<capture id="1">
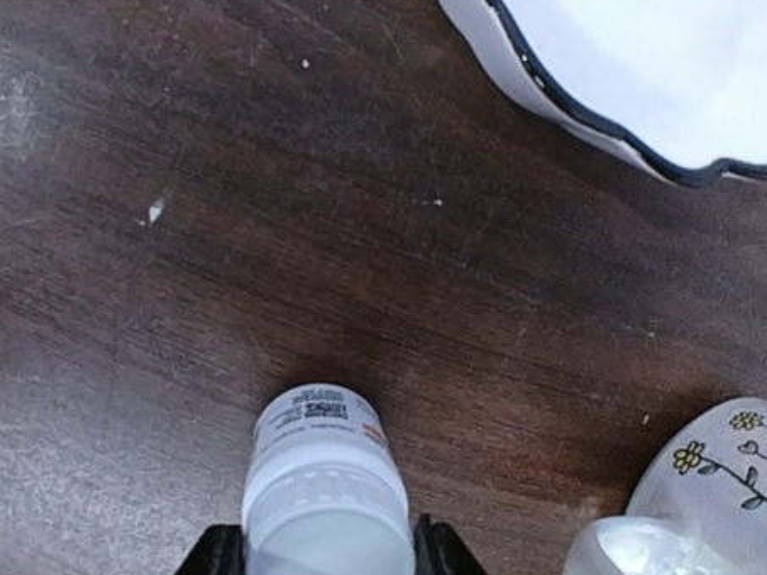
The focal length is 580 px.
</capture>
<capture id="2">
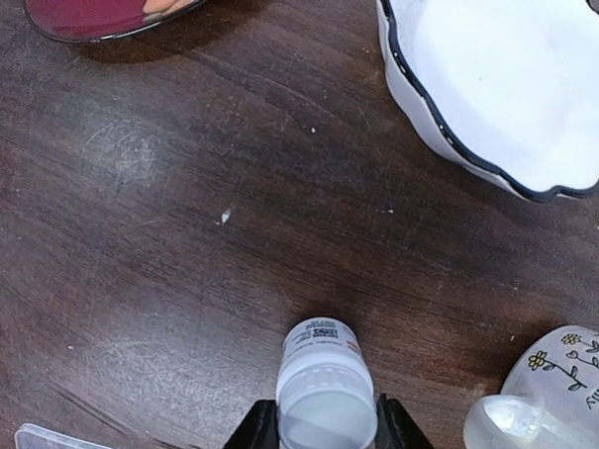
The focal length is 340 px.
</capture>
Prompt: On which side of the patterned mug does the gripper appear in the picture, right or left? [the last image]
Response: left

